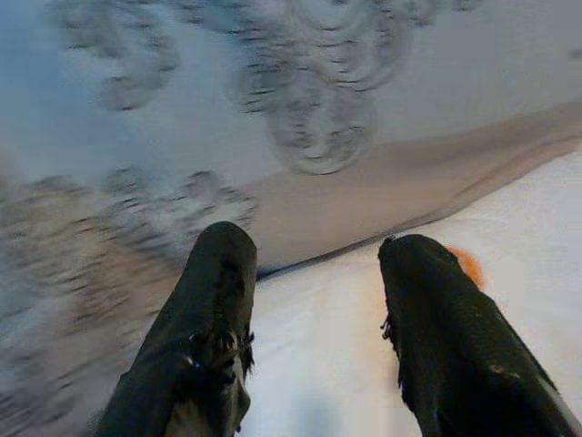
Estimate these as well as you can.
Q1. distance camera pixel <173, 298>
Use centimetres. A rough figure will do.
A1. 7cm

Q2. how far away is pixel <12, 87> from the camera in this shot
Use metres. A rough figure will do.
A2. 0.17m

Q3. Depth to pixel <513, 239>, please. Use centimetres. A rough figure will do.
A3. 35cm

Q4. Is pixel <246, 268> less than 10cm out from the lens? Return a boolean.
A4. true

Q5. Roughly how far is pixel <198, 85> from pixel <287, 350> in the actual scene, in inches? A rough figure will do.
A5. 7in

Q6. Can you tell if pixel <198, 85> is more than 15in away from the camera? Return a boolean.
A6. false

